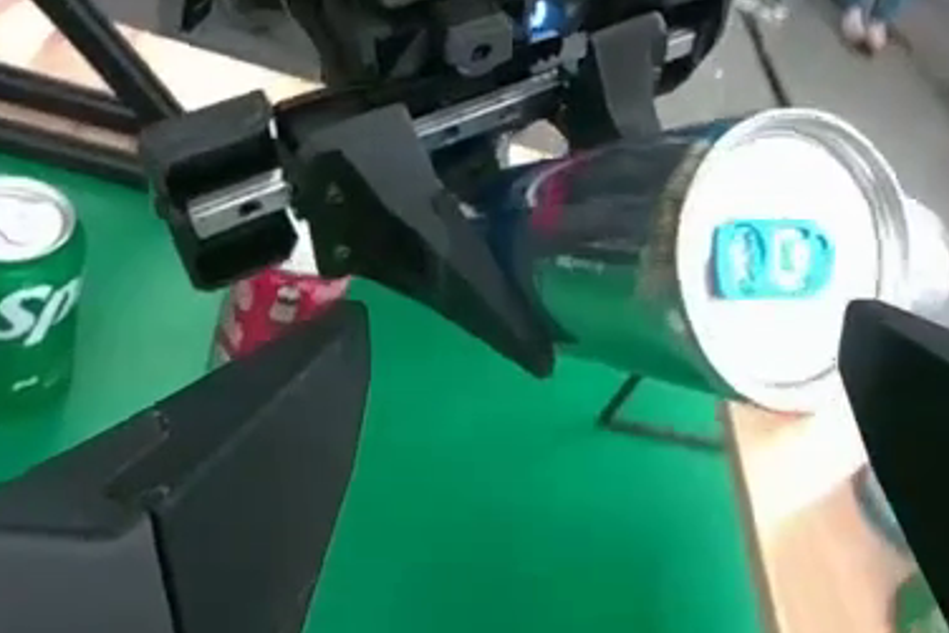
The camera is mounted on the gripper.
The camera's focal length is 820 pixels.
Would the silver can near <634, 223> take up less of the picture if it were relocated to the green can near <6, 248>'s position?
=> Yes.
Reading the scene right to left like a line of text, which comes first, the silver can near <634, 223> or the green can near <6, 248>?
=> The silver can.
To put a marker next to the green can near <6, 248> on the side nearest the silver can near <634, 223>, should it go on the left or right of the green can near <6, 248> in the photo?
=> Right.
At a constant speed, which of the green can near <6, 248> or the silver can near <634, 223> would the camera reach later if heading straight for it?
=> The green can.
